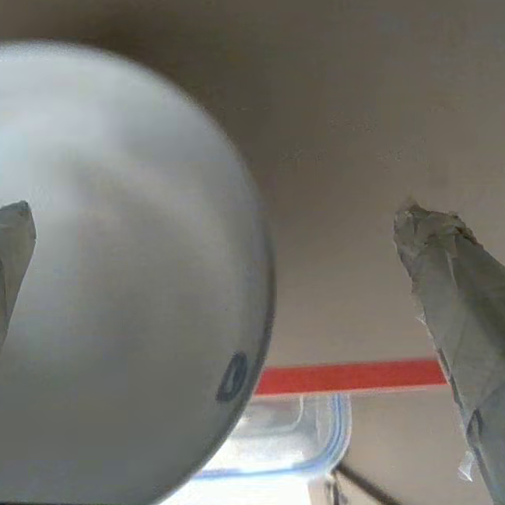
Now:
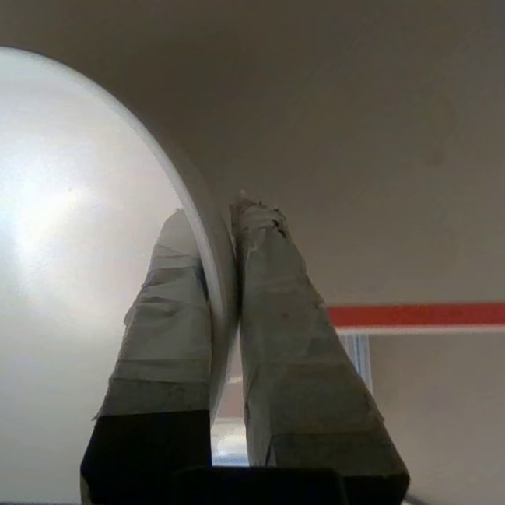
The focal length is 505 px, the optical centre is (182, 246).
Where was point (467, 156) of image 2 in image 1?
[469, 175]
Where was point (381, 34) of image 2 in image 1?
[371, 23]
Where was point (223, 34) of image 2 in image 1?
[182, 20]
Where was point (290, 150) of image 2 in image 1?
[265, 169]
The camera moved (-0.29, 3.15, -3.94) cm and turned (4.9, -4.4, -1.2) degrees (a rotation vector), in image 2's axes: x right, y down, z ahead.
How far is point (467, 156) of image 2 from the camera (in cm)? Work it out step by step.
Match in image 1: (469, 175)
Lens distortion: small
With the camera's turn undone = (469, 175) rotated by (-4.9, 4.4, 1.2) degrees = (521, 223)
Disparity in y = 223 - 156 = 67 px
Pixels from centre = 223 - 246 = -23 px
Depth = (focal length × move down - pixels from centre × move ahead) / disparity = (505 × 3.15 - (-23) × (-3.94)) / 67 = (1590.75 - 90.62) / 67 = 1500.13 / 67 = 22.4 cm
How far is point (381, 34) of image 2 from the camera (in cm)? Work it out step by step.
Match in image 1: (371, 23)
Lens distortion: small
With the camera's turn undone = (371, 23) rotated by (-4.9, 4.4, 1.2) degrees = (414, 71)
Disparity in y = 71 - 34 = 37 px
Pixels from centre = 71 - 246 = -175 px
Depth = (focal length × move down - pixels from centre × move ahead) / disparity = (505 × 3.15 - (-175) × (-3.94)) / 37 = (1590.75 - 689.5) / 37 = 901.25 / 37 = 24.4 cm
